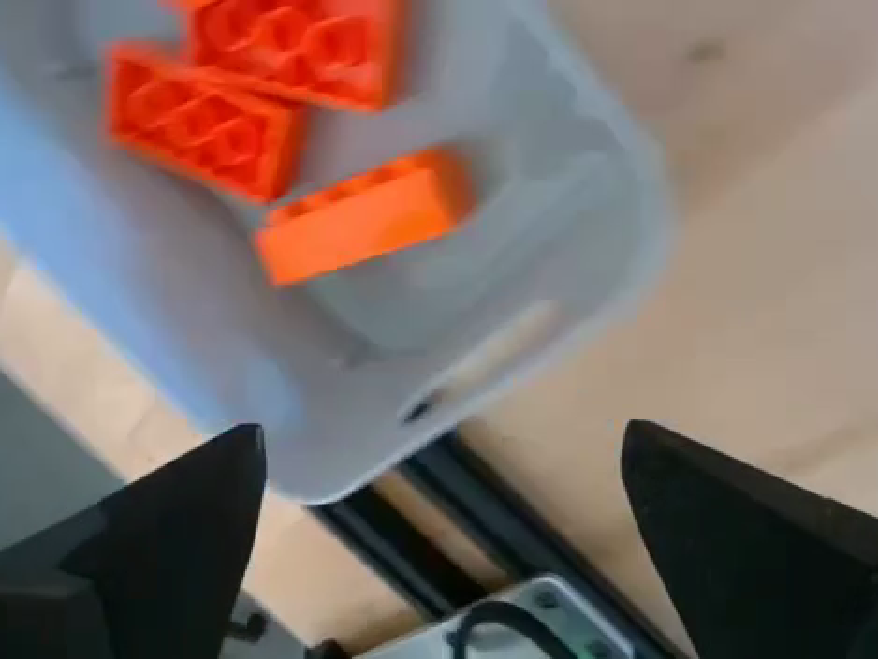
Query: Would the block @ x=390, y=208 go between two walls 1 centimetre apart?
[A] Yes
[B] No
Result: [B]
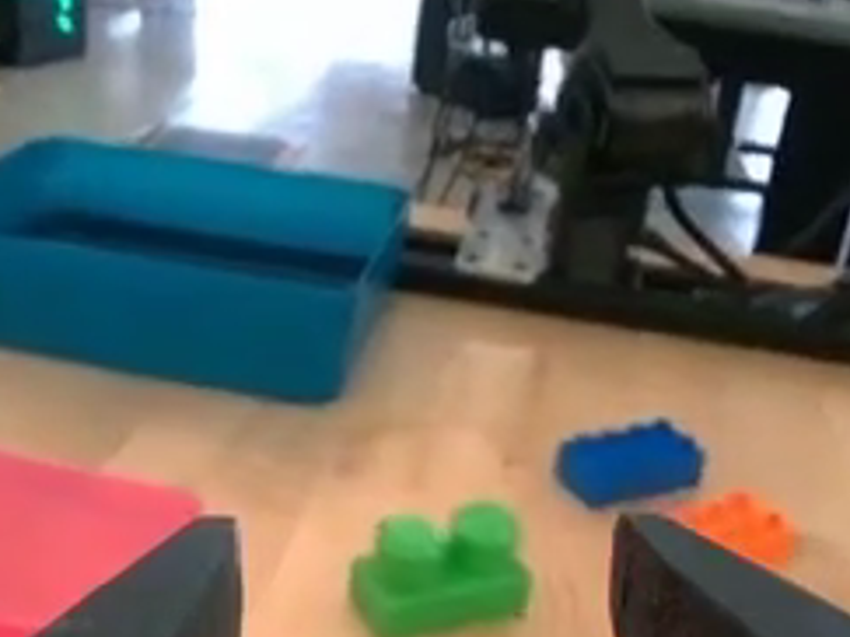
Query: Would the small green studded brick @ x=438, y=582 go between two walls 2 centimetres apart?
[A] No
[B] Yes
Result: [A]
